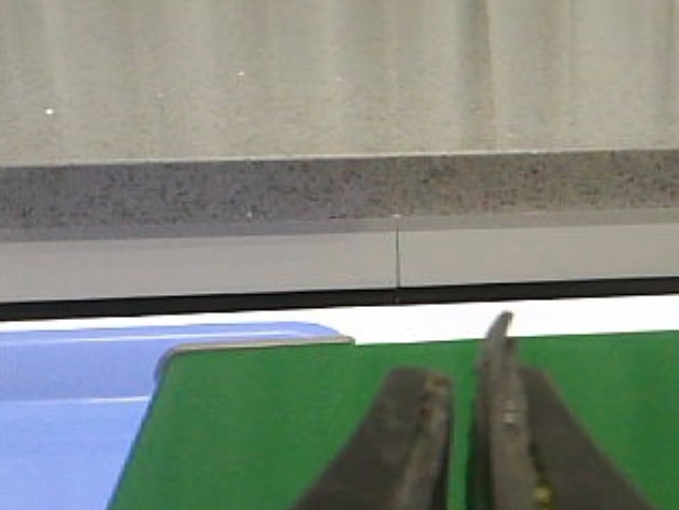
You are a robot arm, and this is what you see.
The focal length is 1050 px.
pixel (283,331) depth = 54.4 cm
pixel (577,215) depth (from camera) = 61.1 cm
depth at pixel (341,296) = 64.3 cm
3D distance between pixel (665,350) and pixel (341,296) = 25.7 cm
depth to pixel (133,388) = 54.7 cm
distance camera to pixel (408,348) = 43.9 cm
pixel (665,350) camera range = 42.4 cm
camera range to pixel (144,423) = 39.9 cm
